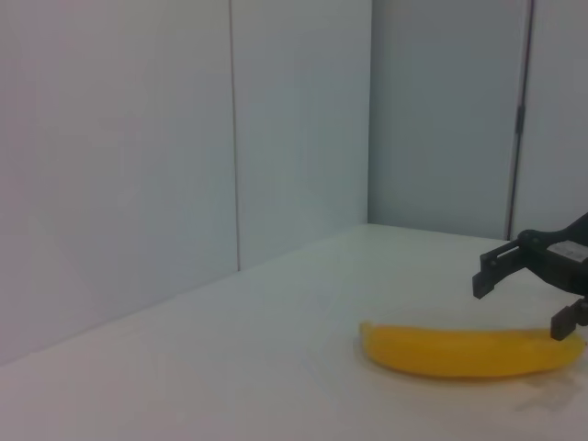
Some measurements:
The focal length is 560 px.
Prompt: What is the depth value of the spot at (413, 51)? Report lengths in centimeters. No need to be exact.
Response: From the viewpoint of this photo, the spot at (413, 51) is 92 centimeters away.

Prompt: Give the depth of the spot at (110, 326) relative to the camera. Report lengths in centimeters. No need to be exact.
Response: The distance from the camera to the spot at (110, 326) is 55 centimeters.

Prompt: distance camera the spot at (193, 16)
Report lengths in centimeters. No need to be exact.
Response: The z-distance from the camera to the spot at (193, 16) is 60 centimeters.

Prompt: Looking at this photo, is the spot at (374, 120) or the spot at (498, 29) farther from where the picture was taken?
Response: When the spot at (374, 120) and the spot at (498, 29) are compared by camera distance, the farther is the spot at (374, 120).

